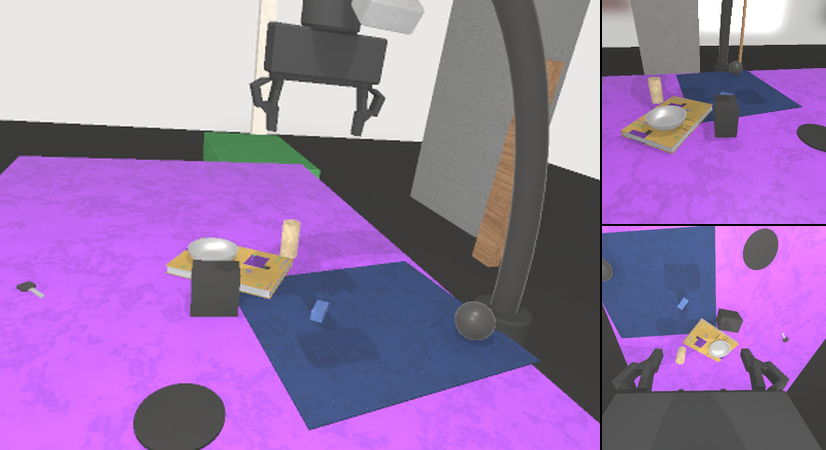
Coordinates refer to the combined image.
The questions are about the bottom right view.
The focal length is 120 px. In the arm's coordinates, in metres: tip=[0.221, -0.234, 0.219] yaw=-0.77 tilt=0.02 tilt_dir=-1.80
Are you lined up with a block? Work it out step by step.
Block: pixel (682, 303)
Spot straight below the gripper: (700, 292)
Gap right in the image: about -0.059 m
Gap up in the image: about -0.031 m
Image right, in the arm's axes = (cos(yaw), sin(yaw)) = (cos(-0.77), sin(-0.77)) = (0.718, -0.696)
Image up, in the arm's axes = (-sin(yaw), cos(yaw)) = (0.696, 0.718)
Move = gap right * image right + gap up * image up = -0.059 * (0.718, -0.696) + (-0.031) * (0.696, 0.718) = (-0.064, 0.019) m
Goal = tip + move = (0.221, -0.234) + (-0.064, 0.019) = (0.157, -0.215) m
Distance to move = sqrt((-0.064)^2 + 0.019^2) = 0.067 m
Lined up (within 0.02 m)? 0.067 >= 0.02, so no
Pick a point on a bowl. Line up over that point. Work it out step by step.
Bowl: pixel (719, 348)
Spot straight below the gripper: (700, 292)
Gap right in the image: about 0.075 m
Gap up in the image: about -0.221 m
Image right, in the arm's axes = (cos(yaw), sin(yaw)) = (cos(-0.77), sin(-0.77)) = (0.718, -0.696)
Image up, in the arm's axes = (-sin(yaw), cos(yaw)) = (0.696, 0.718)
Move = gap right * image right + gap up * image up = 0.075 * (0.718, -0.696) + (-0.221) * (0.696, 0.718) = (-0.100, -0.211) m
Goal = tip + move = (0.221, -0.234) + (-0.100, -0.211) = (0.121, -0.445) m
Distance to move = sqrt((-0.100)^2 + (-0.211)^2) = 0.233 m
Lined up already (within 0.02 m)? 0.233 >= 0.02, so no
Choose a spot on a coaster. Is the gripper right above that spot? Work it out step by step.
Coaster: pixel (760, 249)
Spot straight below the gripper: (700, 292)
Gap right in the image: about 0.164 m
Gap up in the image: about 0.117 m
Image right, in the arm's axes = (cos(yaw), sin(yaw)) = (cos(-0.77), sin(-0.77)) = (0.718, -0.696)
Image up, in the arm's axes = (-sin(yaw), cos(yaw)) = (0.696, 0.718)
Move = gap right * image right + gap up * image up = 0.164 * (0.718, -0.696) + 0.117 * (0.696, 0.718) = (0.199, -0.030) m
Goal = tip + move = (0.221, -0.234) + (0.199, -0.030) = (0.420, -0.264) m
Distance to move = sqrt(0.199^2 + (-0.030)^2) = 0.201 m
Lined up (within 0.02 m)? 0.201 >= 0.02, so no
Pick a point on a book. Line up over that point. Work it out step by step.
Book: pixel (707, 337)
Spot straight below the gripper: (700, 292)
Gap right in the image: about 0.022 m
Gap up in the image: about -0.167 m
Image right, in the arm's axes = (cos(yaw), sin(yaw)) = (cos(-0.77), sin(-0.77)) = (0.718, -0.696)
Image up, in the arm's axes = (-sin(yaw), cos(yaw)) = (0.696, 0.718)
Move = gap right * image right + gap up * image up = 0.022 * (0.718, -0.696) + (-0.167) * (0.696, 0.718) = (-0.100, -0.135) m
Goal = tip + move = (0.221, -0.234) + (-0.100, -0.135) = (0.121, -0.369) m
Distance to move = sqrt((-0.100)^2 + (-0.135)^2) = 0.168 m
Lined up already (within 0.02 m)? 0.168 >= 0.02, so no
